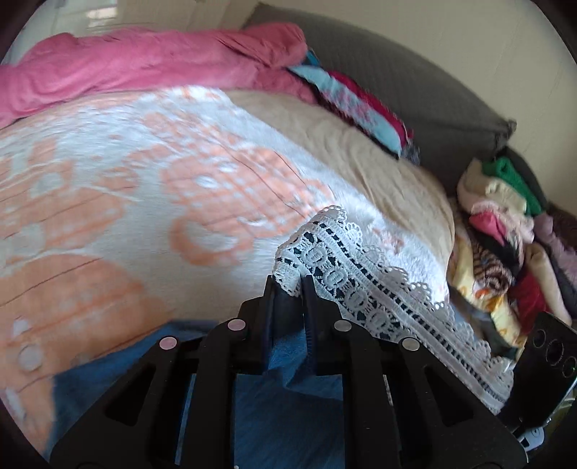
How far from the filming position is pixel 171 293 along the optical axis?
0.522 feet

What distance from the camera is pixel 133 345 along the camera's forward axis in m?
0.116

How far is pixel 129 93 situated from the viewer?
36.5 centimetres

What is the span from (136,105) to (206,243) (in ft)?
1.302

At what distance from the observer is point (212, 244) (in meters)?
0.208

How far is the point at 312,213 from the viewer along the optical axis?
0.980ft

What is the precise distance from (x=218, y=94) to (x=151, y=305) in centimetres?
54.7

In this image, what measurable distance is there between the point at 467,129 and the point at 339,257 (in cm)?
131.2

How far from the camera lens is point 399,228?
1.224 ft

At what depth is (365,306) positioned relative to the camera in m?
0.098

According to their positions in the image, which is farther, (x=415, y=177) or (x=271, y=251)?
(x=415, y=177)

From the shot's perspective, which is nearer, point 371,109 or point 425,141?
point 371,109

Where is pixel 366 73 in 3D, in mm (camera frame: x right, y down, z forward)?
(467, -941, 1030)

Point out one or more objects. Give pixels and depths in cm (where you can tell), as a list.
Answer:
- pink duvet [144, 72]: 39.1 cm
- dark grey headboard [415, 87]: 91.3 cm
- beige bedspread [379, 159]: 65.7 cm
- white crochet-lace hem [364, 285]
- teal-and-red patterned cushion [353, 105]: 82.4 cm

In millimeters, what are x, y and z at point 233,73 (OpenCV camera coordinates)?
(-184, -526, 594)

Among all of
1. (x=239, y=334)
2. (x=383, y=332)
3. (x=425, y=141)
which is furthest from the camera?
(x=425, y=141)

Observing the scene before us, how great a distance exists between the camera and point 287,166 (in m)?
0.349

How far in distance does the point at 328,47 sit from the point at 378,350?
1.643m
